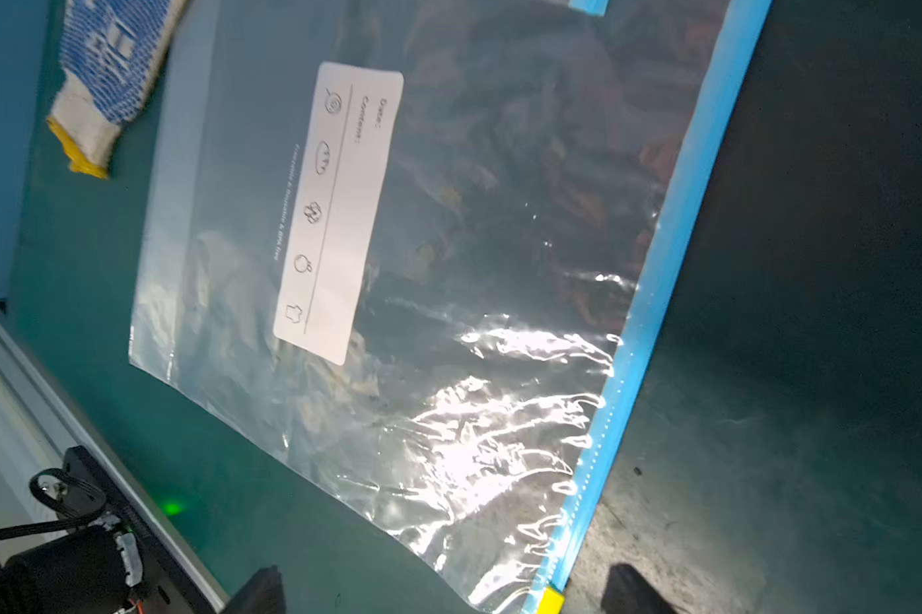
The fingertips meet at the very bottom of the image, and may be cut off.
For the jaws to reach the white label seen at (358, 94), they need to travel 4.0 cm left, 9.5 cm up and 18.7 cm forward.
